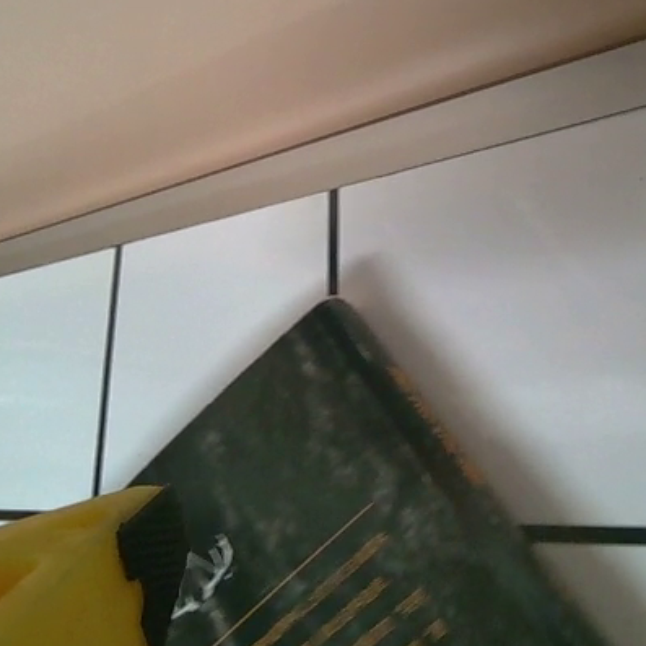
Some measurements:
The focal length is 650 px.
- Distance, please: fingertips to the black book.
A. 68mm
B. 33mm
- A
